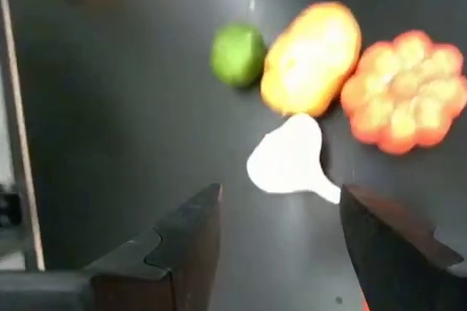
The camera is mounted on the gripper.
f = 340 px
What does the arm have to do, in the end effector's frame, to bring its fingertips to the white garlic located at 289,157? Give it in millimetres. 13 to the right, then 38 down, then 132 forward
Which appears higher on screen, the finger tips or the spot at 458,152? The spot at 458,152.
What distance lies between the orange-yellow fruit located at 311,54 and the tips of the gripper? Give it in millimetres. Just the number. 154
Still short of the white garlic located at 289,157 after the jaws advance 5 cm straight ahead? Yes.
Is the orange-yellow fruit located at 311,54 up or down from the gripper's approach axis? up
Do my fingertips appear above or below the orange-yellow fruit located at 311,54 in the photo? Below.
